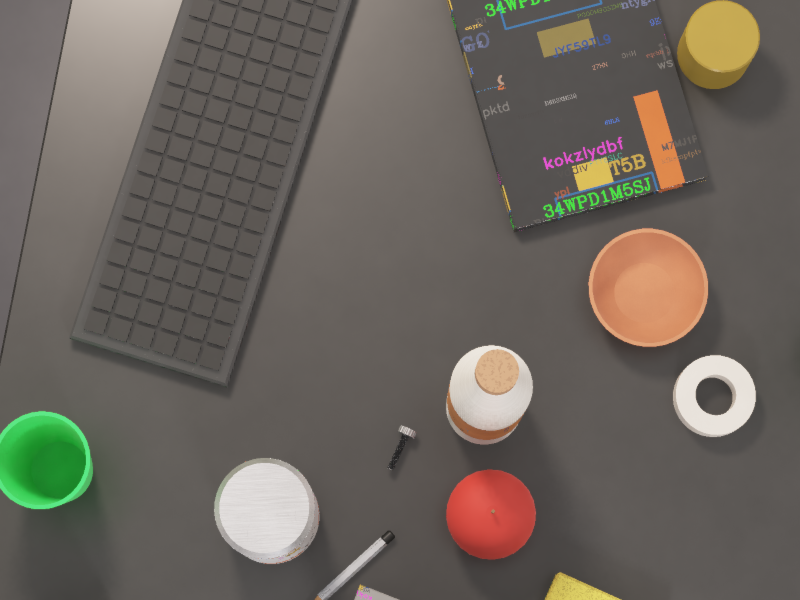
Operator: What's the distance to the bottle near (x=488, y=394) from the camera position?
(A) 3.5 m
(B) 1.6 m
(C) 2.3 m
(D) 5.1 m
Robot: B
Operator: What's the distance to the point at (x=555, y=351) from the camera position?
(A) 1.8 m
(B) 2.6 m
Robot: A
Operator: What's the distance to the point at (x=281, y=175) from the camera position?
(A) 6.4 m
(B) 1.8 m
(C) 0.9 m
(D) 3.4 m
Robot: B
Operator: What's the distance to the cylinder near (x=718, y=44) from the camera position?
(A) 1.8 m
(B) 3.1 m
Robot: A
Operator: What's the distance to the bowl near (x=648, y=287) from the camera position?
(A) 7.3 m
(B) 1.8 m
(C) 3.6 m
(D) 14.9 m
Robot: B
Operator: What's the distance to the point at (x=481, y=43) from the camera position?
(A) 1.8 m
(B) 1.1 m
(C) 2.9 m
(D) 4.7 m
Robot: A
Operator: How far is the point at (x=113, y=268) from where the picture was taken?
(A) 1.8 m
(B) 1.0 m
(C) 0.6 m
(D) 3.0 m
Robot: A
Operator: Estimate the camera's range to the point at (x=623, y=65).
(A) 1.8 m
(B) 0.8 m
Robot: A
